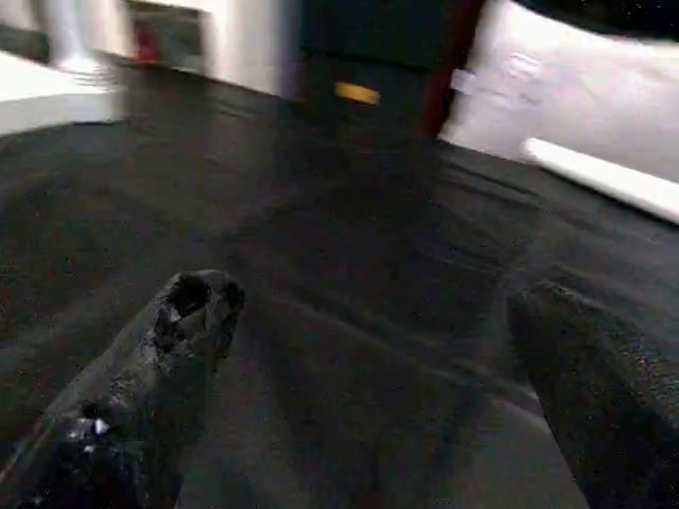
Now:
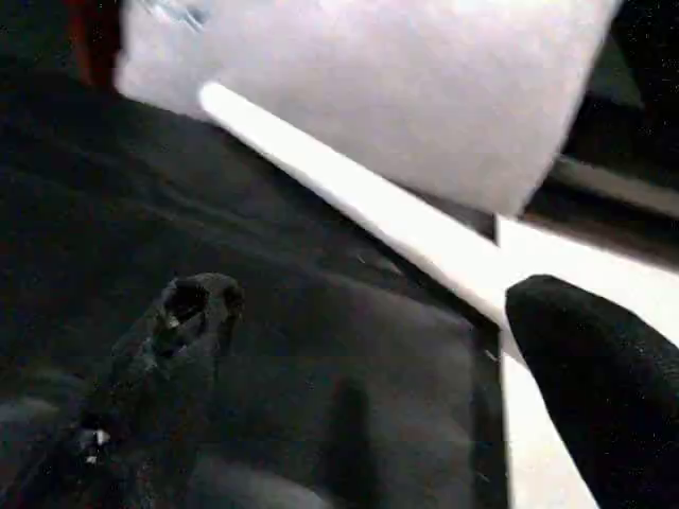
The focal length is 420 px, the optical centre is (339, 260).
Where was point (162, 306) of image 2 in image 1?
on the gripper
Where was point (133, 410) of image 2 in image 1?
on the gripper
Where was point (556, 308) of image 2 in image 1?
on the gripper
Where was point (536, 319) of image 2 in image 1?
on the gripper
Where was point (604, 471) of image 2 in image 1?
on the gripper
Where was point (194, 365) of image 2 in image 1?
on the gripper
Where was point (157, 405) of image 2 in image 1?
on the gripper
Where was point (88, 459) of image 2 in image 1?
on the gripper
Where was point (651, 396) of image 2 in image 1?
on the gripper
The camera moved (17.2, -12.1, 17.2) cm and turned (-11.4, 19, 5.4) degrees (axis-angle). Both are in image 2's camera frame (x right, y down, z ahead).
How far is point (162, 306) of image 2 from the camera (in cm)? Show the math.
In image 1: it moves with the camera, so can't triangulate
Depth ≈ 7.8 cm
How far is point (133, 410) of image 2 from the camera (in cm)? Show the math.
In image 1: it moves with the camera, so can't triangulate
Depth ≈ 6.1 cm
